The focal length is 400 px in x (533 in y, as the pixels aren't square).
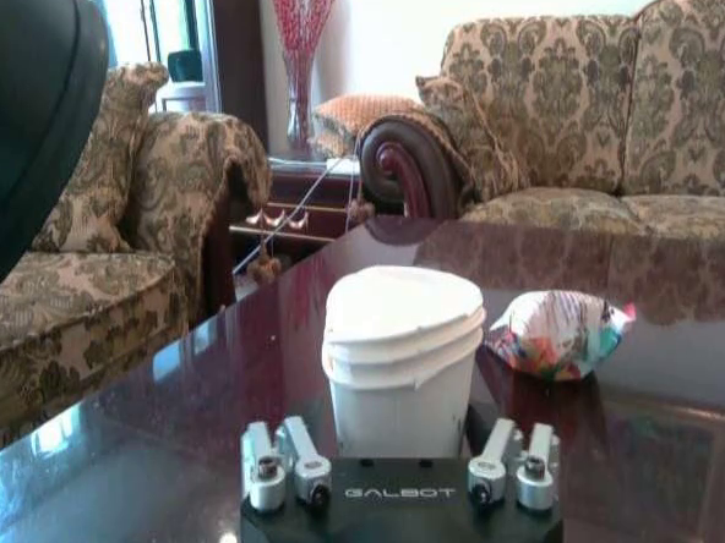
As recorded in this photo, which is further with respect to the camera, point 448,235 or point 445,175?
point 445,175

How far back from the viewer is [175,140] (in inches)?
37.47

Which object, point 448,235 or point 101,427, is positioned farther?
point 448,235

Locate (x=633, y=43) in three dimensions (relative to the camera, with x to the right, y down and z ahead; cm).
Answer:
(101.5, -64.0, 147.5)

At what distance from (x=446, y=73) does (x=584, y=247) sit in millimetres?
1256

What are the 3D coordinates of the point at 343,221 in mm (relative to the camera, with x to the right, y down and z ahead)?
(-68, -136, 1461)

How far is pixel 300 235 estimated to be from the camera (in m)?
1.561

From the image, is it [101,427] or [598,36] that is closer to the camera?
[101,427]

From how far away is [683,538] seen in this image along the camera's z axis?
18.6 centimetres

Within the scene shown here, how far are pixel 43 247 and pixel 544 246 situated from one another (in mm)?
1017

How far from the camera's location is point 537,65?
1579 millimetres

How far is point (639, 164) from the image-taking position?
1.447 m

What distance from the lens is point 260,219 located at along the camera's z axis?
1600 millimetres

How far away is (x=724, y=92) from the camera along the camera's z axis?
1351 mm

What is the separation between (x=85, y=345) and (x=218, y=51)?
175.9 centimetres

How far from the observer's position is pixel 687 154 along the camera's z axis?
4.551ft

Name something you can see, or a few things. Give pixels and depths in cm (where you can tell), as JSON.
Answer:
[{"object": "white paper cup", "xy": [402, 366]}, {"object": "pinkish crumpled wrapper", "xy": [559, 333], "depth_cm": 28.9}]

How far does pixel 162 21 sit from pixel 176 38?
0.379ft
